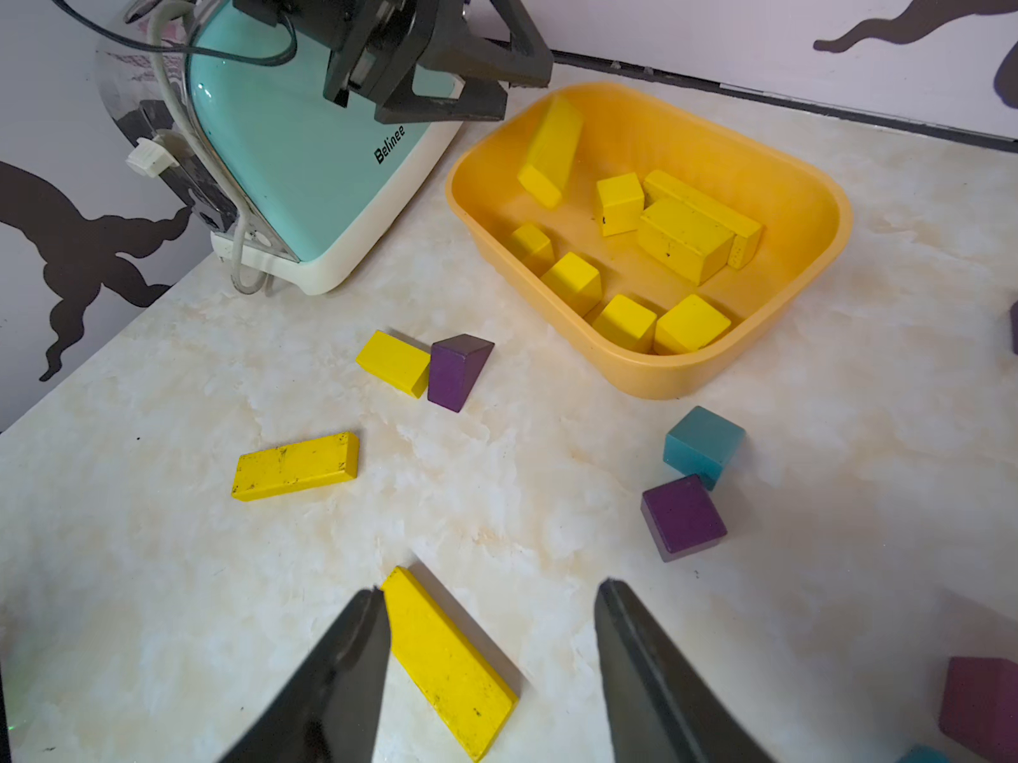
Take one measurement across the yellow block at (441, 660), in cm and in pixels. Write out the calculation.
Real size ≈ 3.4 cm
Edge pixels: (414, 682), (468, 640)
Apparent size = sqrt((468 - 414)^2 + (682 - 640)^2) = 68 px
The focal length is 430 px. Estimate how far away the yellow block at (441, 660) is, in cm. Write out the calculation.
Distance = focal length * real size / apparent size = 430 * 3.4 / 68 = 21.5 cm
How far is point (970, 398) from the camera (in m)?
0.231
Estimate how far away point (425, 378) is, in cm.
31.7
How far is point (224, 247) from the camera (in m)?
0.418
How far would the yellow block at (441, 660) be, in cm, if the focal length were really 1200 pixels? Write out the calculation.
Distance = focal length * real size / apparent size = 1200 * 3.4 / 68 = 60.0 cm
